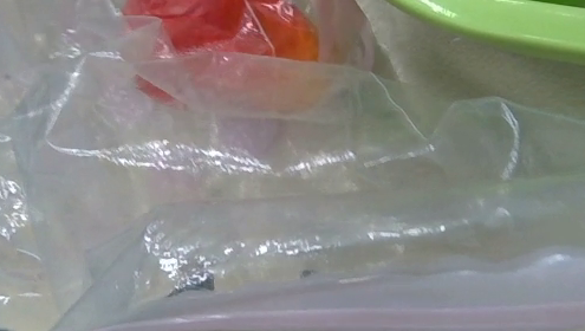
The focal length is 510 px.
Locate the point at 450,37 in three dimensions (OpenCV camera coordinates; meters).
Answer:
(0.056, -0.046, 0.185)

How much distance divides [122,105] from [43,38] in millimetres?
61

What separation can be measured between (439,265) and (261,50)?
0.332ft

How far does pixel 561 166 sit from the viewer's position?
0.175 metres

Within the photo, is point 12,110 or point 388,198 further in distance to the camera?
point 12,110

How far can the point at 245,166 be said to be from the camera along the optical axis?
0.199m

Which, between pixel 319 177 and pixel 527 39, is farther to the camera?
pixel 319 177

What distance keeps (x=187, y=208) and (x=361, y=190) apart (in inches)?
2.68

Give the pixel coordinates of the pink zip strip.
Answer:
(520, 313)

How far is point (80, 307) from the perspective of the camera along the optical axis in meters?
0.208

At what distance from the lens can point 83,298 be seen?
209 mm

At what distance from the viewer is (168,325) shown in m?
0.095

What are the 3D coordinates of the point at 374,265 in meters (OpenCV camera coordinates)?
(0.028, 0.035, 0.184)

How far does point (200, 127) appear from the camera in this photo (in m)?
0.203

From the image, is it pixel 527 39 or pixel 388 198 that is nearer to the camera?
pixel 527 39

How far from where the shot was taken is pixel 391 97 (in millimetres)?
189

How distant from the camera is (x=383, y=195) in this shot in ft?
0.613

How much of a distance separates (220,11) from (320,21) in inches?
1.53
